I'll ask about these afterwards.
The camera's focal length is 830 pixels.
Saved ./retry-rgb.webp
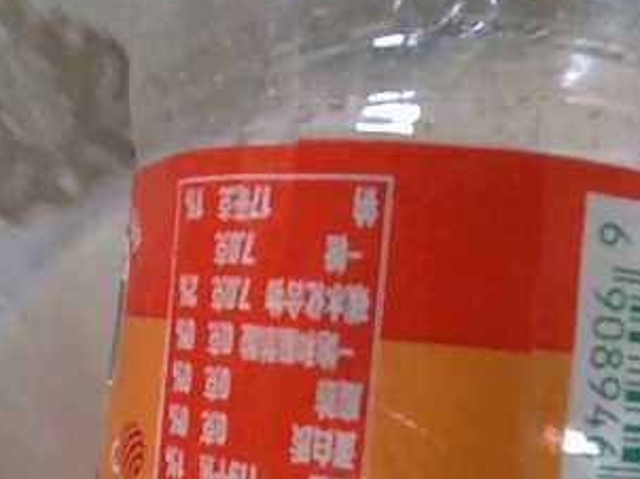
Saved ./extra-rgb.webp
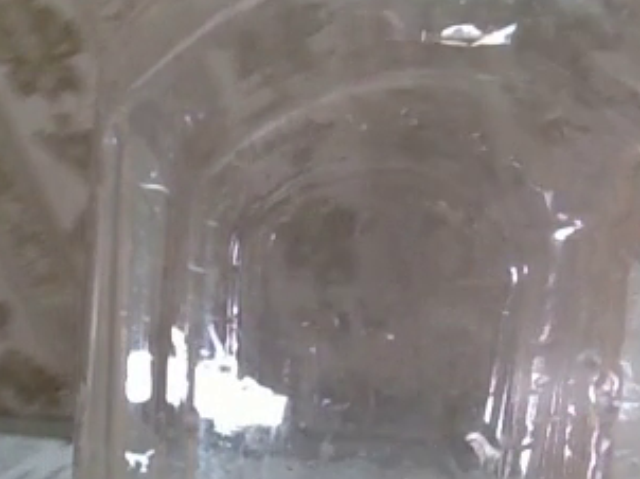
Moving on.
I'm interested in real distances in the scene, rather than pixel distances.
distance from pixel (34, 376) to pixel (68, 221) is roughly 18.0 cm
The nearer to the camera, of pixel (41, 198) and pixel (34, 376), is pixel (41, 198).
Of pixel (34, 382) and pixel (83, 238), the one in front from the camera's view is pixel (83, 238).
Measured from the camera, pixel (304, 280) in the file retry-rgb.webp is 5.3 cm away.
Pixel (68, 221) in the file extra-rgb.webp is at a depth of 54.4 cm.
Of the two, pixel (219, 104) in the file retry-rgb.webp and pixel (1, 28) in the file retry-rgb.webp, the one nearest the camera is pixel (219, 104) in the file retry-rgb.webp.
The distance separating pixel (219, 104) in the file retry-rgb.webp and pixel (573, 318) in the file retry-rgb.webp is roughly 3.0 cm.
